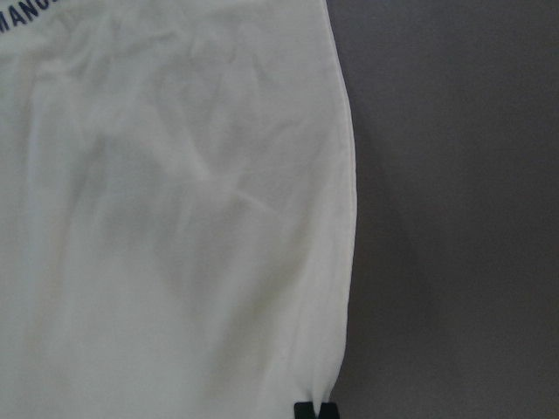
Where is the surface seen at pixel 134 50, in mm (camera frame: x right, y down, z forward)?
(-71, -76, 194)

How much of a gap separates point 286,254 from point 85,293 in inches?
3.94

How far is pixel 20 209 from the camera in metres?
0.20

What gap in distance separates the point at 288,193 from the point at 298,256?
0.099 feet

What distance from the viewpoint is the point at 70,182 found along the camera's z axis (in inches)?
7.69

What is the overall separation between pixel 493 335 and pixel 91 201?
7.92 inches

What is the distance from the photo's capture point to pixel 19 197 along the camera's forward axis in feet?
0.65

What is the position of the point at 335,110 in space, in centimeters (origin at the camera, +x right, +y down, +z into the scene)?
(2.6, -4.6, 19.1)

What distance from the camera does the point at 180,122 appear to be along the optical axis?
193 mm

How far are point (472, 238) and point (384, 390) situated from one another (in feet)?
0.27

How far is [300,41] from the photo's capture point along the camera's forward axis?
0.630ft

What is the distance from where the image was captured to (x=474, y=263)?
0.622 ft

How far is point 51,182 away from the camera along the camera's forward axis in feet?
0.64

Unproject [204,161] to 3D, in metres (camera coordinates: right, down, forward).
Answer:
(-0.036, -0.022, 0.193)

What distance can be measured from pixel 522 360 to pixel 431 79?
0.14 meters

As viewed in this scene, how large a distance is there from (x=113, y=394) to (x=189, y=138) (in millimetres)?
130

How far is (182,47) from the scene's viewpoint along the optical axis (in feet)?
0.63

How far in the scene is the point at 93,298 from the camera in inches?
7.71
